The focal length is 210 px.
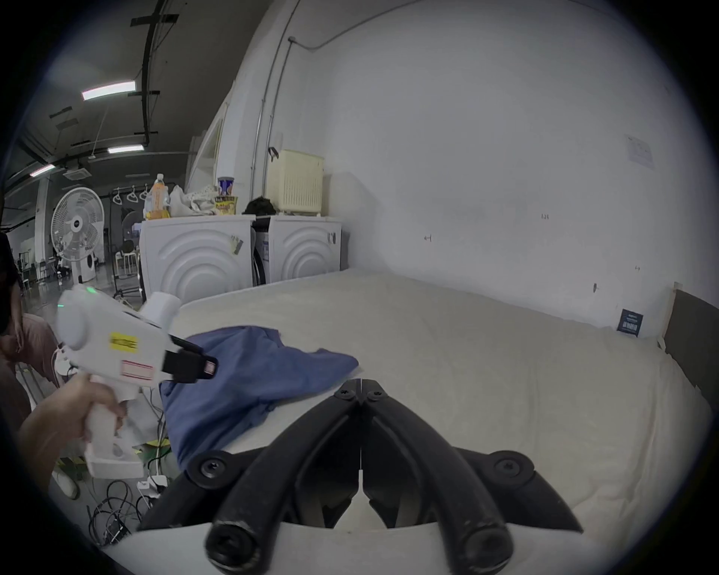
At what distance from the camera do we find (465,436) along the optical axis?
0.235m

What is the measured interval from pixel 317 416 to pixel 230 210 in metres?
1.140

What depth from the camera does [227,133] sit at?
1.617 meters

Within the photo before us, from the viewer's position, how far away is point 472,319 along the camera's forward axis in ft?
2.133

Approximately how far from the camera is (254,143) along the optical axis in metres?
1.549

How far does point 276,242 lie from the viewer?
1.084 m

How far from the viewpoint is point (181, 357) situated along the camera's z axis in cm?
19.5

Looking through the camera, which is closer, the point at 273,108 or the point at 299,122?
the point at 273,108

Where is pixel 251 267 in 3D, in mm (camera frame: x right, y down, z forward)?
(-556, -105, 1008)

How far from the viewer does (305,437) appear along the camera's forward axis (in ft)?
0.198

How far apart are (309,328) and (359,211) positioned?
1158 millimetres

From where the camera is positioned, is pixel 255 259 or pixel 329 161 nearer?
pixel 255 259

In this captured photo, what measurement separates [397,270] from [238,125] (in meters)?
1.981

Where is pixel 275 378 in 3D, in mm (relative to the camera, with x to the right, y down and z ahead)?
(-144, 157, 329)

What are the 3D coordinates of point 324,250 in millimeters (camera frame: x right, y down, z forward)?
(-228, -245, 1371)

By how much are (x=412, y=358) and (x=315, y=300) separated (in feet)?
1.452

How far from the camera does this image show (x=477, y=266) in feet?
3.334

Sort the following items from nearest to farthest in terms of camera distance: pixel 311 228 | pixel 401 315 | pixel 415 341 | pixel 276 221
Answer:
pixel 415 341 → pixel 401 315 → pixel 276 221 → pixel 311 228

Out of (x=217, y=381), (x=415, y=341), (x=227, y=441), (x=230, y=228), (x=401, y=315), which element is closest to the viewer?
(x=227, y=441)

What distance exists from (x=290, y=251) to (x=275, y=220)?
0.204m

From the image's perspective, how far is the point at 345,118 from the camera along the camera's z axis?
55.69 inches

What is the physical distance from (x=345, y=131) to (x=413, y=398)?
1860 millimetres
